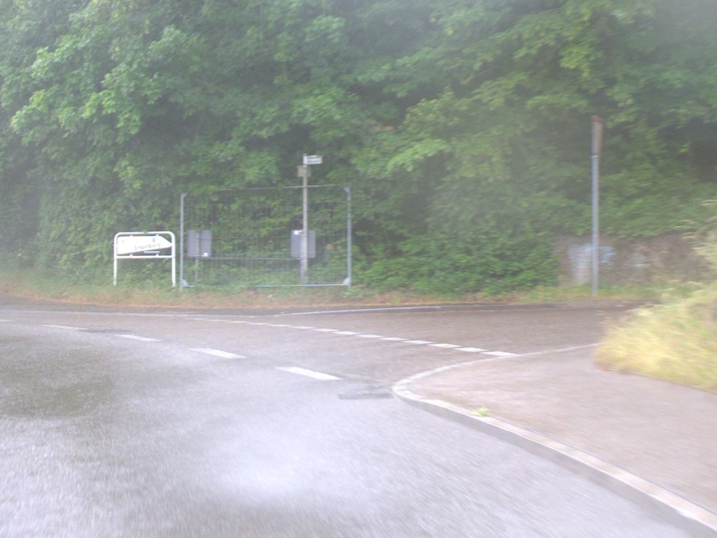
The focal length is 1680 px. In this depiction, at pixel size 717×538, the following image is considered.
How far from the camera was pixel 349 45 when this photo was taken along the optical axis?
1210 inches

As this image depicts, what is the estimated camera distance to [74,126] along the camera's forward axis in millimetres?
32777

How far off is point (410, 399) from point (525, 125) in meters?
14.8

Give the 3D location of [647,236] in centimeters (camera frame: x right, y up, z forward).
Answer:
(499, 55, 2920)

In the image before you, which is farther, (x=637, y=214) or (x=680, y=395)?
(x=637, y=214)

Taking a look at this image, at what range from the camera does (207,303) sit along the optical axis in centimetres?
3069

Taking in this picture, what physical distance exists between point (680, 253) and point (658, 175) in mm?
1409

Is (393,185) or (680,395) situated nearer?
(680,395)

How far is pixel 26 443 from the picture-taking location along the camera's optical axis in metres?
11.9

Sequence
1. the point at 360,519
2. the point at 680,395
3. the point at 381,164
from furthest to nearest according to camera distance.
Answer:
the point at 381,164
the point at 680,395
the point at 360,519

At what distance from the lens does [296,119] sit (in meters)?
30.3

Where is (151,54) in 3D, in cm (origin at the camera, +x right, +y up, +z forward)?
(-367, 377, 2971)

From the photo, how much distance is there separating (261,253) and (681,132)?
8619 millimetres

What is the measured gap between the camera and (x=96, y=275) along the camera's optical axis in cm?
3351

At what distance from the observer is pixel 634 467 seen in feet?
33.6

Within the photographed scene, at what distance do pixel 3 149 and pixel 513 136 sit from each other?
11.5 meters

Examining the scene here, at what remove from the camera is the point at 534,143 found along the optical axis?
3002cm

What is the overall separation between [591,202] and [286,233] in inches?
224

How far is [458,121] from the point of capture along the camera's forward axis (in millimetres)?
29117

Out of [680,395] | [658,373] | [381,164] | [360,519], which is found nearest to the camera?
[360,519]

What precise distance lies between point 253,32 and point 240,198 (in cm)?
312

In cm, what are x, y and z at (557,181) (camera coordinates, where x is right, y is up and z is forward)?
(357, 155, 3018)

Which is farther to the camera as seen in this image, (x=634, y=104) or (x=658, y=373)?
(x=634, y=104)
